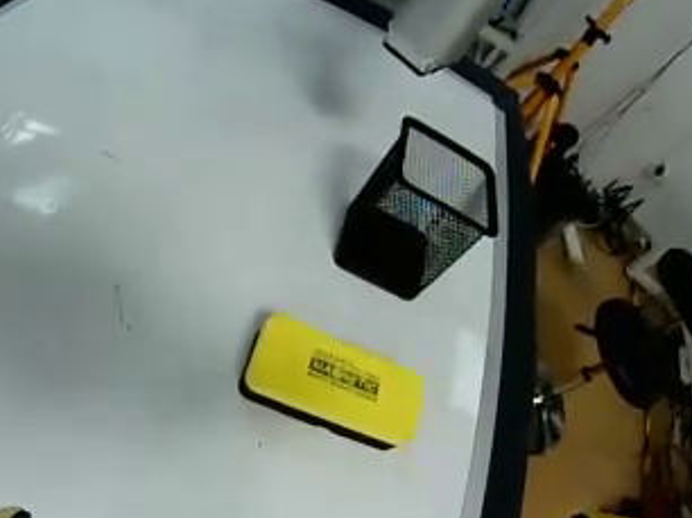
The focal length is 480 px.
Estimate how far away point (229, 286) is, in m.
0.309
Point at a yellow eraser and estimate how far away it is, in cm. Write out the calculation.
Position in the image: (322, 381)
Endpoints: (252, 351), (417, 415)
Apparent size = sqrt((417 - 252)**2 + (415 - 351)**2) = 177 px
Actual size ~ 10.8 cm
Depth = focal length * actual size / apparent size = 480 * 10.8 / 177 = 29.3 cm
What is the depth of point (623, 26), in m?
1.610
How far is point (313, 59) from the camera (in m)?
0.475
